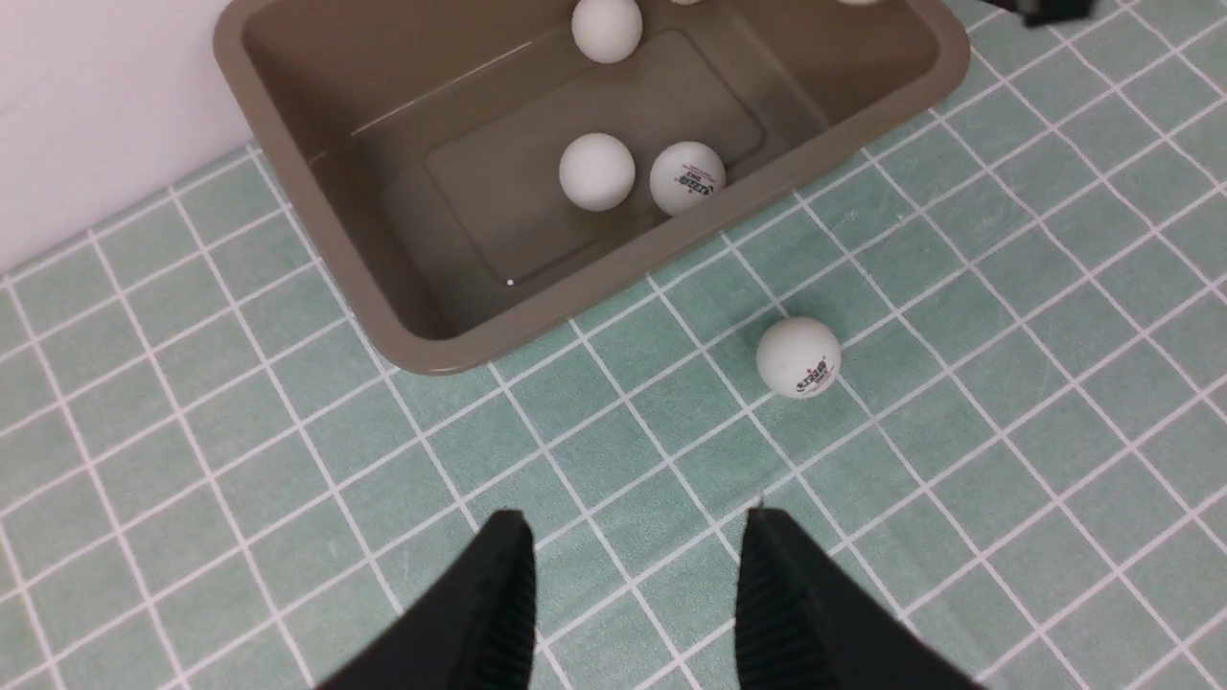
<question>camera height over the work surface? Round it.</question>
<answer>42 centimetres</answer>
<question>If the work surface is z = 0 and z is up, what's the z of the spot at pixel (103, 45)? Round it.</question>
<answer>10 centimetres</answer>
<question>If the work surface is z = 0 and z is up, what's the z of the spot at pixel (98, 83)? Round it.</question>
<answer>8 centimetres</answer>
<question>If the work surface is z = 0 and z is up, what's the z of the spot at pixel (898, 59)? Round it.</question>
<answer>6 centimetres</answer>
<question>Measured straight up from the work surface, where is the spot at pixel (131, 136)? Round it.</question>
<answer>4 centimetres</answer>
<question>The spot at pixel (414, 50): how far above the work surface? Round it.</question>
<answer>3 centimetres</answer>
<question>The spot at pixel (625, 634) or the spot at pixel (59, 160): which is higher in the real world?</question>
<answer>the spot at pixel (59, 160)</answer>
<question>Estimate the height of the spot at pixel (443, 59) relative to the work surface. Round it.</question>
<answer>2 centimetres</answer>
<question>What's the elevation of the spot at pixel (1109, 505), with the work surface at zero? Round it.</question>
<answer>0 centimetres</answer>
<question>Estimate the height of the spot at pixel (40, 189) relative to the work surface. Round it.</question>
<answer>4 centimetres</answer>
